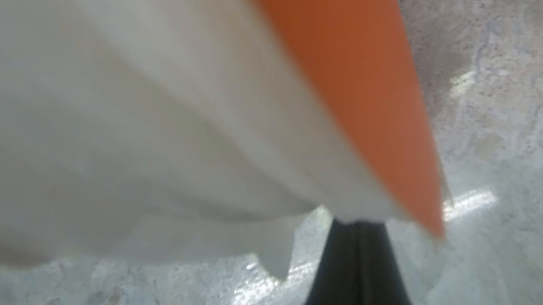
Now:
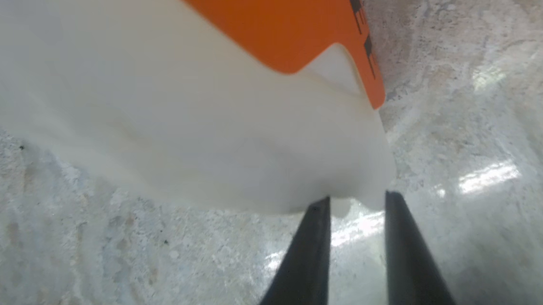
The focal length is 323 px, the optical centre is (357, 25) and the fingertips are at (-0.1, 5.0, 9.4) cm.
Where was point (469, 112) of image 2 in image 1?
[516, 184]
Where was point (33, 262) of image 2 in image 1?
out of view
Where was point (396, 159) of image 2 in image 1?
[435, 232]
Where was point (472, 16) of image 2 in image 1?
[524, 84]
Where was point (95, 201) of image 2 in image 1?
[73, 273]
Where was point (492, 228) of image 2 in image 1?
out of view
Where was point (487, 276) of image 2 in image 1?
out of view
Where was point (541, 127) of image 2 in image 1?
out of view
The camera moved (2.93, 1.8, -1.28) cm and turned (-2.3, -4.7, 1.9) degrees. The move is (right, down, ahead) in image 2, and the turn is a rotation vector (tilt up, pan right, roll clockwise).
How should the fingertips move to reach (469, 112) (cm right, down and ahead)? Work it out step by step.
Match in image 1: (516, 184)
Lens distortion: small
Without the rotation = (516, 184) rotated by (2.3, 4.7, -1.9) degrees = (552, 169)
Shift in x = 552 − 469 = 83 px
Pixels from centre = 552 − 357 = 195 px
Depth = (focal length × move right − pixels from centre × move ahead) ÷ shift = (323 × 2.93 − 195 × (-1.28)) ÷ 83 = (946.39 − (-249.6)) ÷ 83 = 1195.99 ÷ 83 = 14.4 cm
Right of the camera ≈ 5.0 cm
Down from the camera ≈ 3.7 cm
Offset = (right, down, depth) − fingertips = (5.0, 3.7, 14.4) − (-0.1, 5.0, 9.4) = (5.1, -1.3, 5.0) cm
Between the fingers? no
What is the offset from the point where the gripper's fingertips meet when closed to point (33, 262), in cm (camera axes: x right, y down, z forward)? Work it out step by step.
Match in image 1: out of view, so can't triangulate
Depth by eye ≈ 20.6 cm
Right of the camera ≈ -20.7 cm
Down from the camera ≈ 14.3 cm
Offset = (right, down, depth) − fingertips = (-20.7, 14.3, 20.6) − (-0.1, 5.0, 9.4) = (-20.6, 9.3, 11.2) cm
Between the fingers? no
